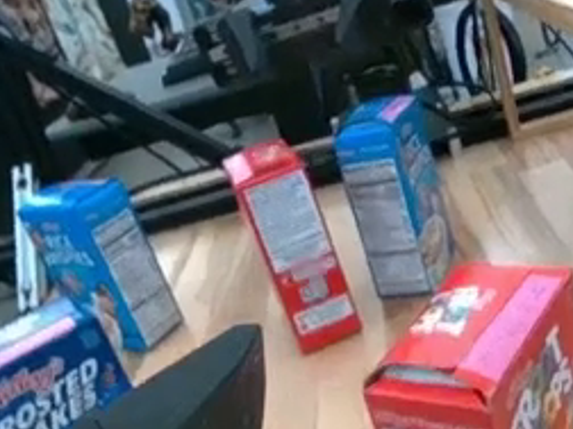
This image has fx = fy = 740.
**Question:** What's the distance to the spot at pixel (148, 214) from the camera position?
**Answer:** about 78.1 cm

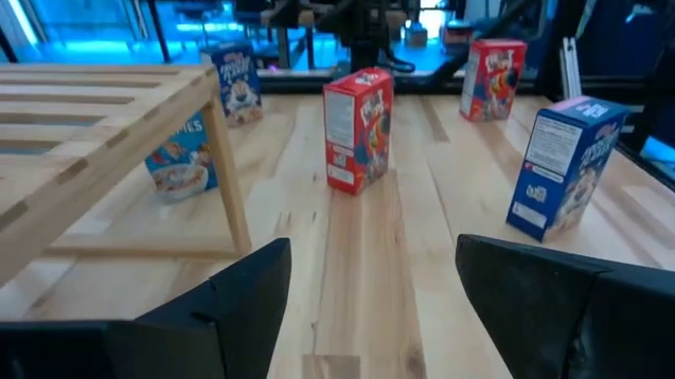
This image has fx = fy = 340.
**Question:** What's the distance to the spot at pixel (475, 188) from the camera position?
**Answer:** about 41.9 cm

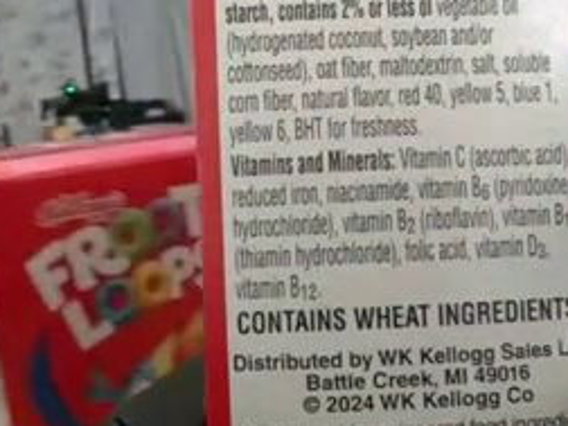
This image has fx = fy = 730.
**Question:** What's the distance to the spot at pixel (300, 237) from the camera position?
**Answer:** about 7.4 cm

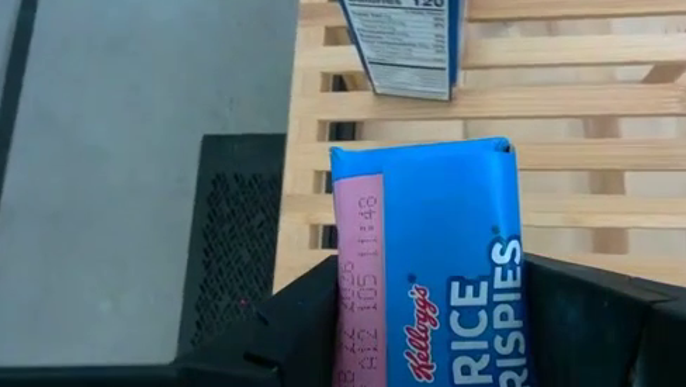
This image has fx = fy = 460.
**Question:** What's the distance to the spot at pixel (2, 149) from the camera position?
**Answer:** about 144.9 cm

